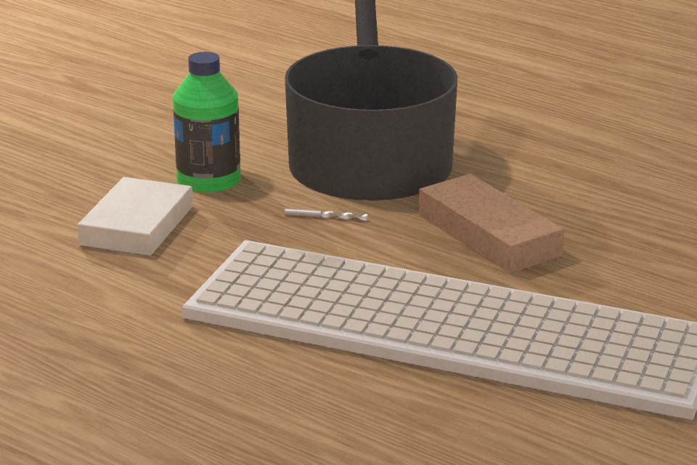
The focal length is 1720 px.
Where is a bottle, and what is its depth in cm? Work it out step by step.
Position in the image: (206, 127)
Opposite edges: (203, 51), (208, 191)
Apparent size = sqrt((208 - 203)**2 + (191 - 51)**2) = 140 px
Real size ~ 13.6 cm
Distance = focal length * real size / apparent size = 1720 * 13.6 / 140 = 167.1 cm
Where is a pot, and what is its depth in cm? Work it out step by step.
Position in the image: (370, 137)
Opposite edges: (286, 100), (456, 100)
Apparent size = 456 - 286 = 170 px
Real size ~ 16.5 cm
Distance = focal length * real size / apparent size = 1720 * 16.5 / 170 = 166.9 cm
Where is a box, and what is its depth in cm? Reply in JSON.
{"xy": [491, 223], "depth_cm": 155.4}
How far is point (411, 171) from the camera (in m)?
1.655
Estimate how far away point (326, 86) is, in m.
1.766
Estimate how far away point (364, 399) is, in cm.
134.7
